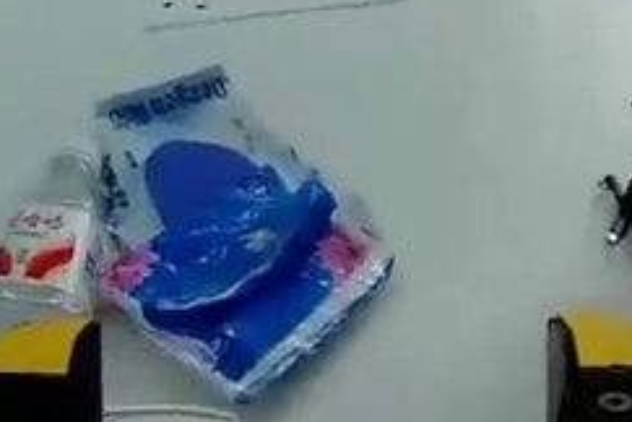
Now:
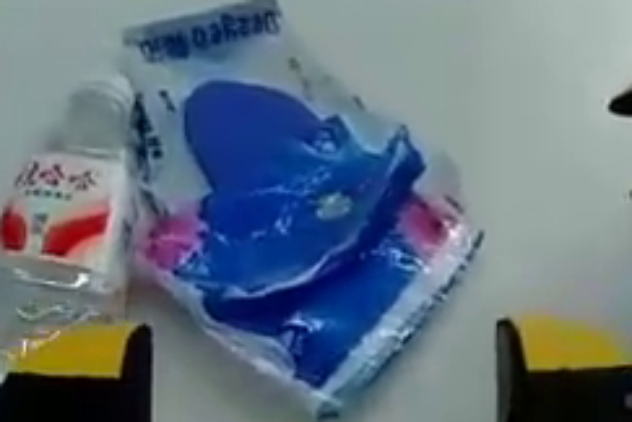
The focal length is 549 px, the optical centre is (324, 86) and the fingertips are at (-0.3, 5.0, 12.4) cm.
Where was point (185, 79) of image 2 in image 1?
[146, 140]
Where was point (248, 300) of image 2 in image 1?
[177, 311]
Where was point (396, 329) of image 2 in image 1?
[306, 337]
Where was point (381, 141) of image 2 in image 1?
[297, 184]
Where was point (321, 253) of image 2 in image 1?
[242, 275]
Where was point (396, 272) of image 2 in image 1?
[314, 290]
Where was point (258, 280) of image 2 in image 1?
[186, 295]
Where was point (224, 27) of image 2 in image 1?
[178, 95]
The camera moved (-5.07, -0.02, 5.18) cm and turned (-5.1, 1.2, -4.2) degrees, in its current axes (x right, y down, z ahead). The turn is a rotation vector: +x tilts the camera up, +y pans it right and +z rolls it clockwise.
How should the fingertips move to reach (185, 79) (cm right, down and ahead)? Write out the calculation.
In image 1: (146, 140)
Lens distortion: too large to triangulate
Estimated depth ≈ 31.0 cm
Right of the camera ≈ -8.0 cm
Down from the camera ≈ -0.4 cm
From the fingertips = (right, down, depth) - fingertips = (-8.0, -0.4, 31.0) - (-0.3, 5.0, 12.4) = (-7.7, -5.4, 18.6) cm
Between the fingers? no
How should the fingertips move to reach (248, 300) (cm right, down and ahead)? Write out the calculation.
In image 1: (177, 311)
Lens distortion: too large to triangulate
Estimated depth ≈ 18.7 cm
Right of the camera ≈ -2.8 cm
Down from the camera ≈ 7.7 cm
From the fingertips = (right, down, depth) - fingertips = (-2.8, 7.7, 18.7) - (-0.3, 5.0, 12.4) = (-2.5, 2.7, 6.3) cm
Between the fingers? no
